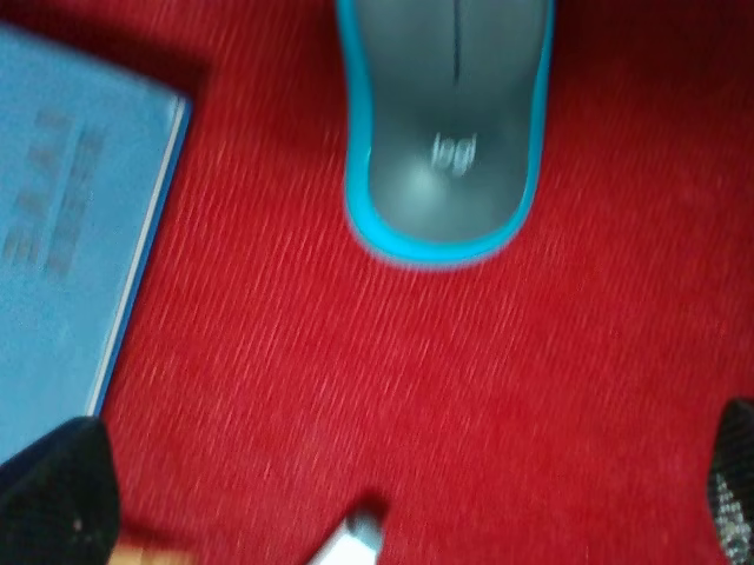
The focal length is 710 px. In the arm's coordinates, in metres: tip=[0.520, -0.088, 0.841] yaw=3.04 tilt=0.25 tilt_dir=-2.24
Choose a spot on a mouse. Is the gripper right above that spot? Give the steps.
Mouse: at (448, 124)
Spot straight below the gripper: (350, 324)
Gap right in the picture ≈ 0.022 m
Gap up in the picture ≈ 0.059 m
Picture right, in the arm's axes = (cos(yaw), sin(yaw)) = (cos(3.04), sin(3.04)) = (-0.995, 0.101)
Picture up, in the arm's axes = (-sin(yaw), cos(yaw)) = (-0.101, -0.995)
Move = gap right × picture right + gap up × picture up = 0.022 × (-0.995, 0.101) + 0.059 × (-0.101, -0.995) = (-0.028, -0.056) m
Target = tip + move = (0.520, -0.088) + (-0.028, -0.056) = (0.492, -0.144) m
Length of the move = √((-0.028)² + (-0.056)²) = 0.063 m
Lined up (within 0.02 m)? 0.063 ≥ 0.02, so no
